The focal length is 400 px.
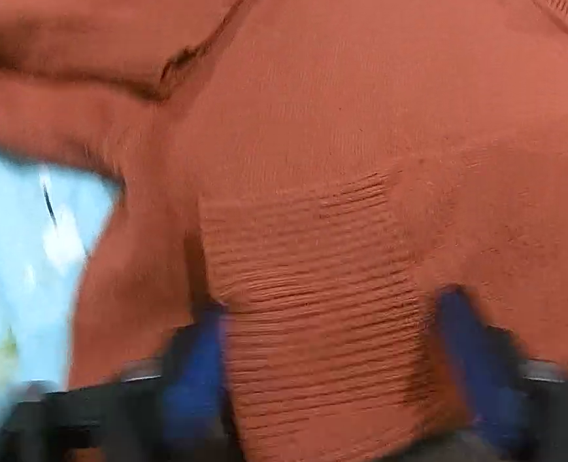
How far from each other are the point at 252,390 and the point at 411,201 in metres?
0.082

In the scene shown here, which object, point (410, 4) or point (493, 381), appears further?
point (410, 4)

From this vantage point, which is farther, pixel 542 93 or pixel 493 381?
pixel 542 93

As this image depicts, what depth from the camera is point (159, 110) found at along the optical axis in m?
0.155

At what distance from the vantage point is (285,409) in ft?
0.376

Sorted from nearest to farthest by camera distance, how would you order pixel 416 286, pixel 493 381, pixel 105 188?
pixel 493 381
pixel 416 286
pixel 105 188

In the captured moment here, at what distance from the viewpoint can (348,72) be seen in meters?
0.156

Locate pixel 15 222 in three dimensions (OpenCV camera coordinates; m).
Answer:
(-0.123, 0.000, 0.155)

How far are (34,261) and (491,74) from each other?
21.8 cm

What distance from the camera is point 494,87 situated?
15.5cm

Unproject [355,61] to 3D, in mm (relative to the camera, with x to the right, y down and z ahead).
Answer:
(29, -71, 158)

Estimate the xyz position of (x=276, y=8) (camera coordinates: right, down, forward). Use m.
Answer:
(-0.006, -0.103, 0.170)

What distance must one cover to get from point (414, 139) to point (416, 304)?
63 millimetres

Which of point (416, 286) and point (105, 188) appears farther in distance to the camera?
point (105, 188)

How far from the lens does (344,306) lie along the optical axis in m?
0.125

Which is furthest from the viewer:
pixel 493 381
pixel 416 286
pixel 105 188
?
pixel 105 188

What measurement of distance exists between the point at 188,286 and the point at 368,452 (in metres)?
0.080

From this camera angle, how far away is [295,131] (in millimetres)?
148

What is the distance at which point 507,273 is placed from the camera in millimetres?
129

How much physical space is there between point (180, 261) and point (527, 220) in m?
0.129

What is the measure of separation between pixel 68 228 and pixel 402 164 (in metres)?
0.138

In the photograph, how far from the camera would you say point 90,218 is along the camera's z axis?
15.9cm

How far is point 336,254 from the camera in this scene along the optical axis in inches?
5.16
